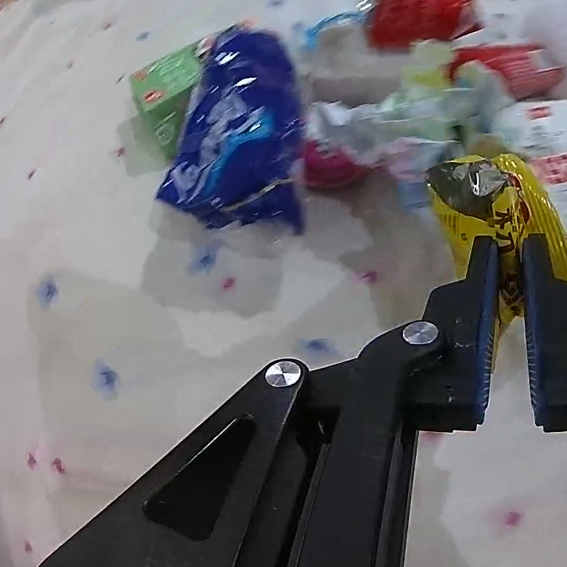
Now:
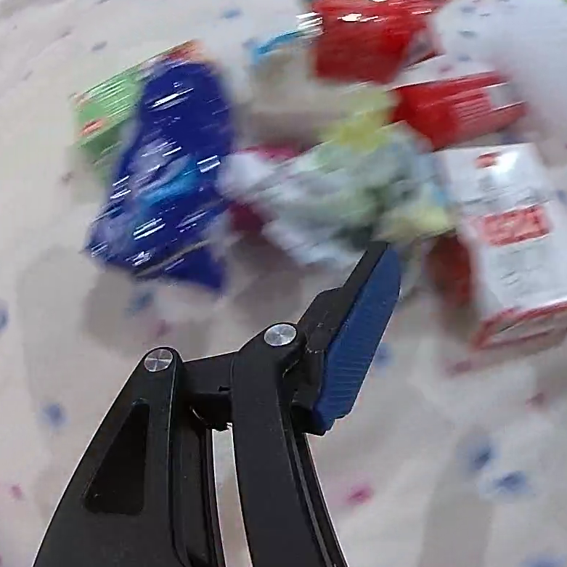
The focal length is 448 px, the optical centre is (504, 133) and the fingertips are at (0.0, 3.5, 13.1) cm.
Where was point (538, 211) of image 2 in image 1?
out of view
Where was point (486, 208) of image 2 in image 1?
[540, 152]
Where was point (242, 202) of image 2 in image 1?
[322, 143]
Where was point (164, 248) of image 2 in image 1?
[242, 190]
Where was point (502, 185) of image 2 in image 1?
[553, 133]
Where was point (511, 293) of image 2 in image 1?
out of view
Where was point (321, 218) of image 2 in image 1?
[405, 149]
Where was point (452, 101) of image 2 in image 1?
[503, 60]
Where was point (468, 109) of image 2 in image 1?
[517, 68]
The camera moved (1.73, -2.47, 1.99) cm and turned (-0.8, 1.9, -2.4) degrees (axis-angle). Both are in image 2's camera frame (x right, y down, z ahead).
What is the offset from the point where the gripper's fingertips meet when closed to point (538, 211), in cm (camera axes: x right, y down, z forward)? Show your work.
Same point in image 1: out of view, so can't triangulate
Depth ≈ 18.7 cm
Right of the camera = (x − centre x) × depth / focal length = (538 − 504) × 18.7 / 448 = 1.4 cm
Down from the camera = (y − centre y) × depth / focal length = (211 − 133) × 18.7 / 448 = 3.3 cm
Offset = (right, down, depth) − fingertips = (1.4, 3.3, 18.7) − (0.0, 3.5, 13.1) = (1.4, -0.2, 5.6) cm
Is that point where the fingertips would close? no
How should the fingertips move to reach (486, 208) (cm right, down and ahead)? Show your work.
Same point in image 1: (540, 152)
Lens distortion: small
With the camera's turn undone = (540, 152) rotated by (0.8, -1.9, 2.4) degrees = (524, 147)
Shift in y = 147 − 208 = -61 px
Pixels from centre = 147 − 133 = 14 px
Depth = (focal length × move down − pixels from centre × move ahead) / shift = (448 × (-2.47) − 14 × 1.99) / (-61) = (-1106.56 − 27.86) / (-61) = -1134.42 / (-61) = 18.6 cm
Right of the camera = (x − centre x) × depth / focal length = (486 − 504) × 18.6 / 448 = -0.7 cm
Down from the camera = (y − centre y) × depth / focal length = (208 − 133) × 18.6 / 448 = 3.1 cm
Offset = (right, down, depth) − fingertips = (-0.7, 3.1, 18.6) − (0.0, 3.5, 13.1) = (-0.7, -0.4, 5.5) cm
Is that point where the fingertips would close? no
